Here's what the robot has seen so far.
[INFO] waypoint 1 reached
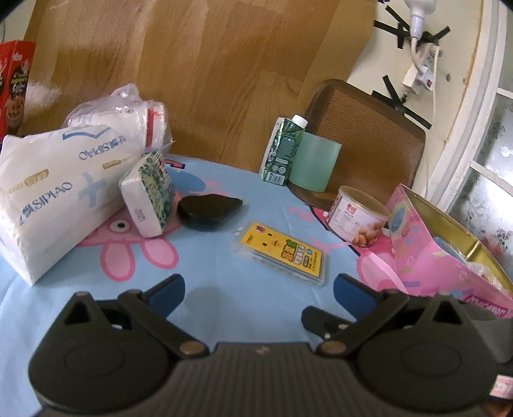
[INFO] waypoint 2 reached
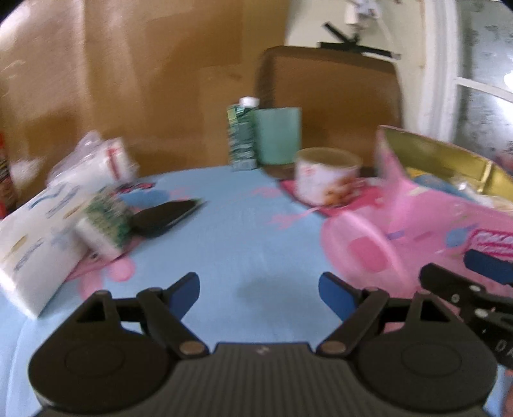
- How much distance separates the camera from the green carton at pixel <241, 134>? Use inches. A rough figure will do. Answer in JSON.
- {"estimate_in": 16}
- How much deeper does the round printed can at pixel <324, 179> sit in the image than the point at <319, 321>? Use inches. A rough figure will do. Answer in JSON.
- {"estimate_in": 5}
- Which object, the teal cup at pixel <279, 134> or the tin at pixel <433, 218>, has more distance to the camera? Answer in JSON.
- {"estimate": "teal cup"}
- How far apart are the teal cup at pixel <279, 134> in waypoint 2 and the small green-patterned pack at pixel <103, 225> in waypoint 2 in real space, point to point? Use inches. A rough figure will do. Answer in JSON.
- {"estimate_in": 13}
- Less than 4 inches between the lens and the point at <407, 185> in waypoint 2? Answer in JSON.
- {"estimate": false}
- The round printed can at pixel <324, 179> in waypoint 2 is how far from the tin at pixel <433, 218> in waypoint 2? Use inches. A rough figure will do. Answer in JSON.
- {"estimate_in": 5}
